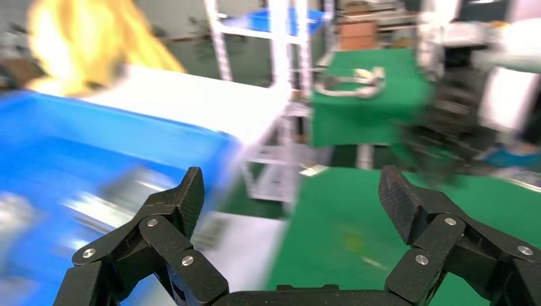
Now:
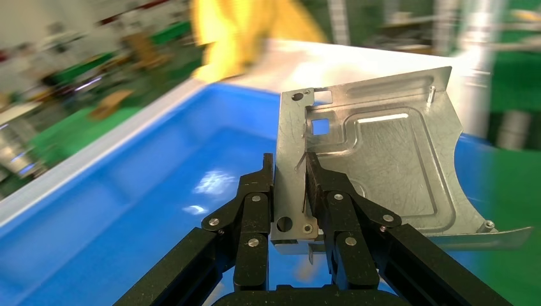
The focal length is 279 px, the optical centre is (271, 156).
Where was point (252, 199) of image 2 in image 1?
on the gripper
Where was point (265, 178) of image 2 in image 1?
on the gripper
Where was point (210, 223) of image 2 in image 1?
on the gripper
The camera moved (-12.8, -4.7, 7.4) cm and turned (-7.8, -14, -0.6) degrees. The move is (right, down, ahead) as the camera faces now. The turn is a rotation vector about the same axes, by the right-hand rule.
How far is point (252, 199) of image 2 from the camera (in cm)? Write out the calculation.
Same point in image 1: it moves with the camera, so can't triangulate
Depth by eye ~ 12.2 cm
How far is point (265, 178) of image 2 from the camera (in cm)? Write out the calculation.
Same point in image 1: it moves with the camera, so can't triangulate
Depth by eye ~ 14.0 cm
